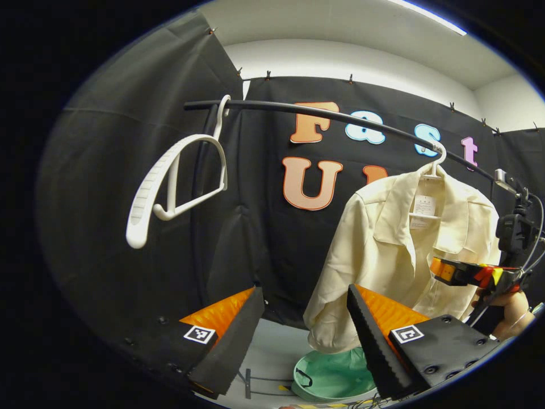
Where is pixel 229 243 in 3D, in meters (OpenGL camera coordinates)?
(-0.233, -0.230, -0.913)

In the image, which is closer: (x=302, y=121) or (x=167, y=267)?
(x=167, y=267)

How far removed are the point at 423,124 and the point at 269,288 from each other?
1.542 meters

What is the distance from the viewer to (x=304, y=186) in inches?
36.74

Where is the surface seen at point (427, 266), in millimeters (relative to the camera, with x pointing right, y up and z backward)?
(304, -146, -245)

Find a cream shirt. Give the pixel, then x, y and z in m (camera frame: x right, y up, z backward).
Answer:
(391, 255), at (0.247, -0.126, -0.310)

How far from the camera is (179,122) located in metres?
0.535

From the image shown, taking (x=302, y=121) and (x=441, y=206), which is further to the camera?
(x=302, y=121)

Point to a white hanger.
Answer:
[439, 161]

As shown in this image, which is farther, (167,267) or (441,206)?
(167,267)

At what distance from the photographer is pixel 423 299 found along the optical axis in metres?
0.239

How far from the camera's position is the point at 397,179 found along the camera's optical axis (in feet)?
1.034

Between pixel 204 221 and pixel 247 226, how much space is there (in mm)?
307

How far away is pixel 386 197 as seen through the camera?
0.329 meters

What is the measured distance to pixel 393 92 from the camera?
29.48 inches

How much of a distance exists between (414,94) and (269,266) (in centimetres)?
163.2

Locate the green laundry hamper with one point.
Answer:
[334,374]

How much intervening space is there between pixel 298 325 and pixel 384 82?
7.034ft

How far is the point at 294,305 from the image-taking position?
1098mm

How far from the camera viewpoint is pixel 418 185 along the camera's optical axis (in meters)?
0.285

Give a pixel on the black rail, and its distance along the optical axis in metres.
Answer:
(340, 116), 0.254 metres
